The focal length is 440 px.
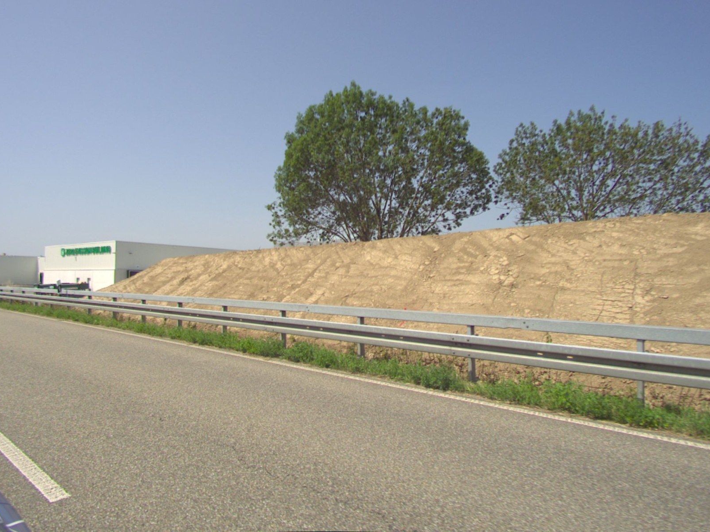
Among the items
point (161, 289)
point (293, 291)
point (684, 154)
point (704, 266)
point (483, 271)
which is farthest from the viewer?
point (684, 154)

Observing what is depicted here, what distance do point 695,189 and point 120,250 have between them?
65.3 metres

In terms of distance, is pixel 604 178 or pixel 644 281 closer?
pixel 644 281

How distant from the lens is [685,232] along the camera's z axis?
8.70 metres

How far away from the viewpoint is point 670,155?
19.1 m

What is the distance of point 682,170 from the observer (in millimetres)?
18459

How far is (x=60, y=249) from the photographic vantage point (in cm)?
7258

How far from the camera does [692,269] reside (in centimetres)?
782

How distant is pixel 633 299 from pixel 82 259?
76863 mm

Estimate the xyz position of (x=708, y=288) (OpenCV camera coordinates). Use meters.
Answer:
(5.61, 0.35, 7.36)

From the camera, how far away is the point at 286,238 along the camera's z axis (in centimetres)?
2486

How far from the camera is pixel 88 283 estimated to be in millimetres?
66473

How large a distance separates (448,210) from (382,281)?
12.6 m

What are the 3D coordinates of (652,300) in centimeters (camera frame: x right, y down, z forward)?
(488, 55, 756)

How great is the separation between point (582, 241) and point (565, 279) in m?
1.40

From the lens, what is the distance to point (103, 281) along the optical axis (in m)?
63.6

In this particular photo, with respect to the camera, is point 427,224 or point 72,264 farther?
point 72,264

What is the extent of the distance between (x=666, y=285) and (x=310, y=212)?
2114cm

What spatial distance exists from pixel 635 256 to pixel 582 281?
1.12 meters

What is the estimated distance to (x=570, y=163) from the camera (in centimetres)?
1902

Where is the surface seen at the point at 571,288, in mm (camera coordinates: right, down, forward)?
(4014, 411, 8463)

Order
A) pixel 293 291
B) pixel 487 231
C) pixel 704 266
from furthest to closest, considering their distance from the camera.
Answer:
pixel 293 291, pixel 487 231, pixel 704 266

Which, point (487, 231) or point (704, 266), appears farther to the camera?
point (487, 231)
